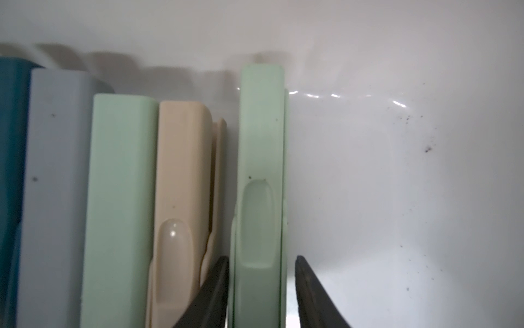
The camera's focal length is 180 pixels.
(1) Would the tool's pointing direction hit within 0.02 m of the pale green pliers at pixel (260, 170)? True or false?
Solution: False.
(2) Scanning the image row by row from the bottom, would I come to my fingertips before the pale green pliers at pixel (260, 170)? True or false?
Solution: True.
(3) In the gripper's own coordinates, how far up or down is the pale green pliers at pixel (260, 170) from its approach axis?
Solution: 0.050 m up.
